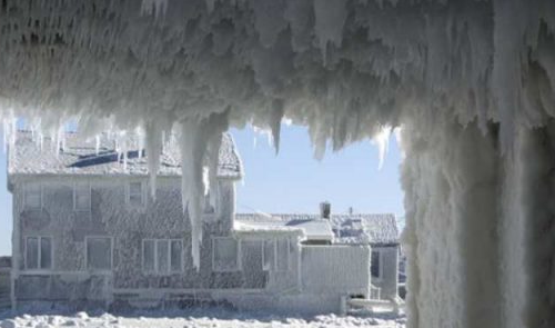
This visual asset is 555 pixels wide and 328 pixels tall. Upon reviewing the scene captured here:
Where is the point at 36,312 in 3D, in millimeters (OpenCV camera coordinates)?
(-6153, 3803, 24868)

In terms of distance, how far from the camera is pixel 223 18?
5.10 m

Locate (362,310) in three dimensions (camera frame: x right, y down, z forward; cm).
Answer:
(241, 416, 2726)

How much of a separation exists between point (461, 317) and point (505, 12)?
2823 mm

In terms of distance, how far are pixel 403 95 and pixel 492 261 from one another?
52.4 inches

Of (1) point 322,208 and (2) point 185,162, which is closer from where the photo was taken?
(2) point 185,162

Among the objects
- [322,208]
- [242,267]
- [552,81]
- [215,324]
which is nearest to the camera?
[552,81]

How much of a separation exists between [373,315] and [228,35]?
22.4 m

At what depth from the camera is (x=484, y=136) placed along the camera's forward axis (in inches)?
265

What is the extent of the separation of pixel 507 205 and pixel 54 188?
2138 cm

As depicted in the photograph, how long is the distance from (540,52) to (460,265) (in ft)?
6.56

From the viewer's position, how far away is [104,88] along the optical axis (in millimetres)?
6359

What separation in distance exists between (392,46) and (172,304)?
21569mm

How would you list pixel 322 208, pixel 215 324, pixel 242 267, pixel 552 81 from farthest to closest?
pixel 322 208 → pixel 242 267 → pixel 215 324 → pixel 552 81

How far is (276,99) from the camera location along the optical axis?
6.67 meters

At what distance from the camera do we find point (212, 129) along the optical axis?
23.9 ft

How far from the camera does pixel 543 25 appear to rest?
4975 millimetres

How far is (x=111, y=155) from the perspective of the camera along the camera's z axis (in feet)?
91.8

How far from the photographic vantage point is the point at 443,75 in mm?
5658

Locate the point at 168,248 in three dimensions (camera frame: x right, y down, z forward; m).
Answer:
(-2.97, 2.30, 26.43)

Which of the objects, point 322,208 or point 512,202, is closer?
point 512,202

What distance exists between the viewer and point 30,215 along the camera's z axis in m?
26.3

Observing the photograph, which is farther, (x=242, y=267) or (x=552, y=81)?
(x=242, y=267)
